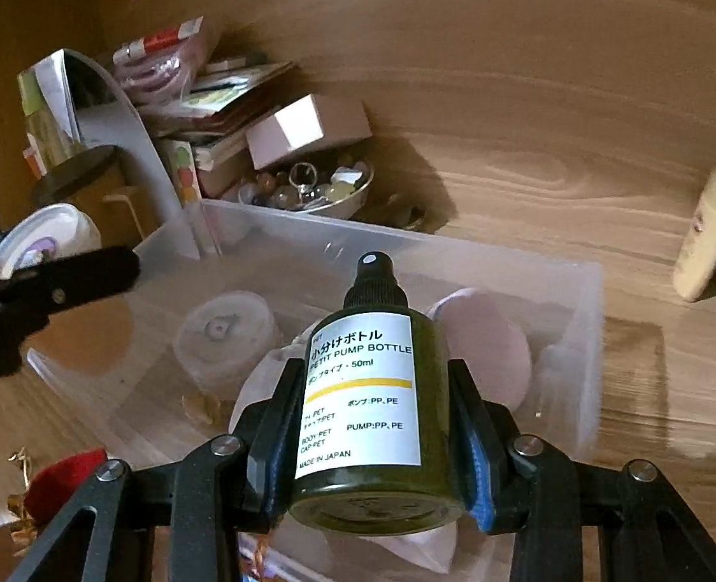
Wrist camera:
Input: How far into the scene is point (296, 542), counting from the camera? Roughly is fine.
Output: That's 15 cm.
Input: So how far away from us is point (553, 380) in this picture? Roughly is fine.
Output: Depth: 18 cm.
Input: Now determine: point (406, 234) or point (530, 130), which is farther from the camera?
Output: It would be point (530, 130).
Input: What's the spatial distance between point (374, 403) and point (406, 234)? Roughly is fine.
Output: Close to 13 cm.
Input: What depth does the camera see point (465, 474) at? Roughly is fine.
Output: It's about 8 cm away.
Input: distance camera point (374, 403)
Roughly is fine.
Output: Its depth is about 8 cm.
